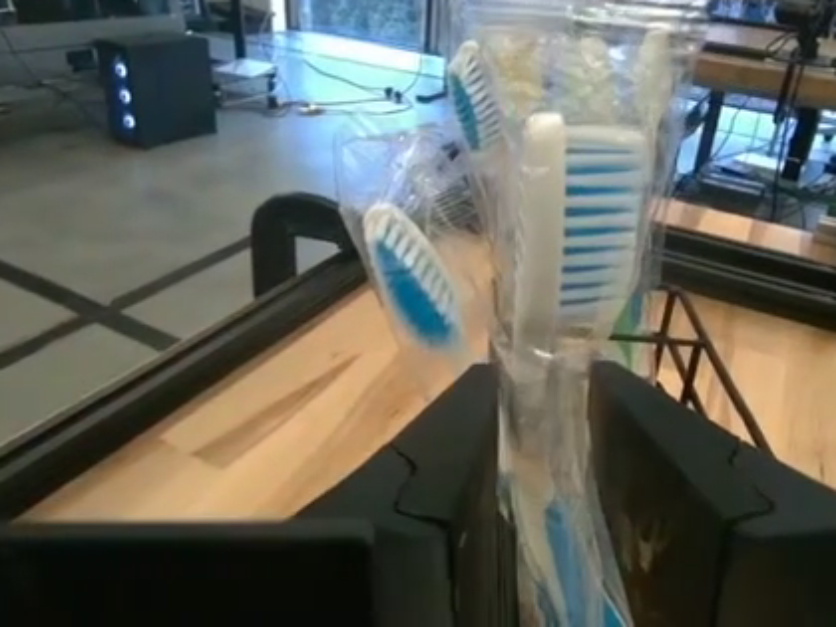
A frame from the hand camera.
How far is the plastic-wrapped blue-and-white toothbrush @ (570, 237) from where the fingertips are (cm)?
About 2.7 cm

